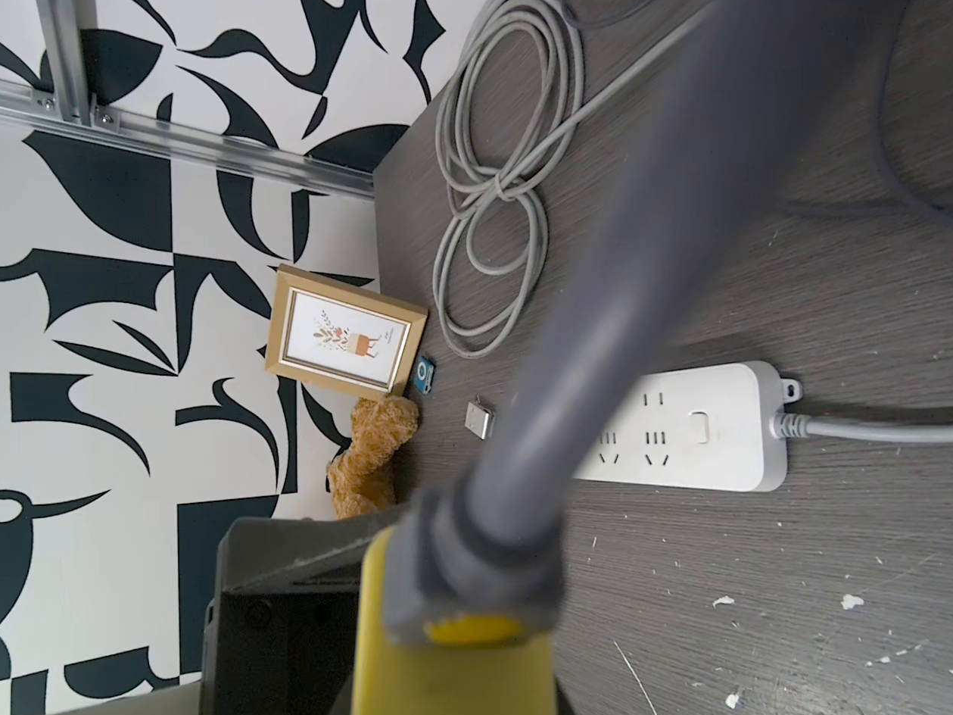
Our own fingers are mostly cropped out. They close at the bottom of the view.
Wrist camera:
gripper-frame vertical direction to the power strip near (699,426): down
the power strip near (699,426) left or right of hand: right
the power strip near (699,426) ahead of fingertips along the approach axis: 22 cm
